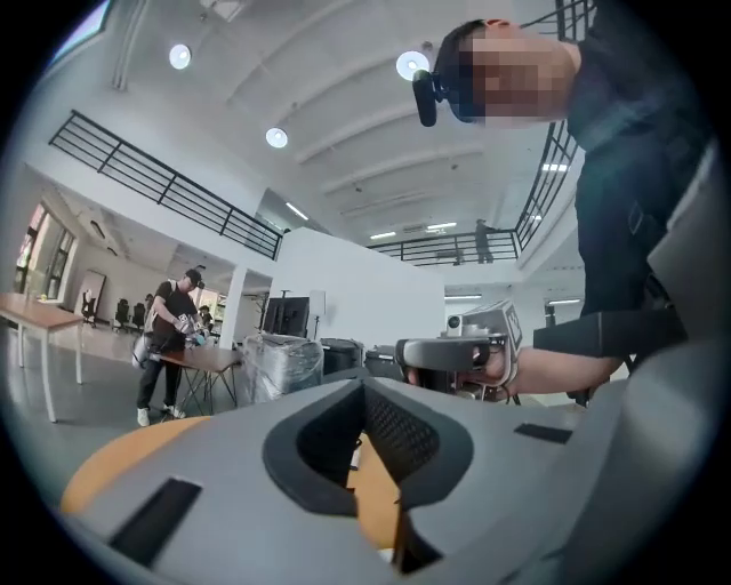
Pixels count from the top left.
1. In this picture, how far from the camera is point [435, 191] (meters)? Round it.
5.43 meters
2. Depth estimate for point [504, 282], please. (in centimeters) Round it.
323 centimeters
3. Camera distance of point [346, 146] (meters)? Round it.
4.44 meters
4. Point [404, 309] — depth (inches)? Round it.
107 inches
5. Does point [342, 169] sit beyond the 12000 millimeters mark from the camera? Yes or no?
no
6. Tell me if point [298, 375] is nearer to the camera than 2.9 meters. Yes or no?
yes
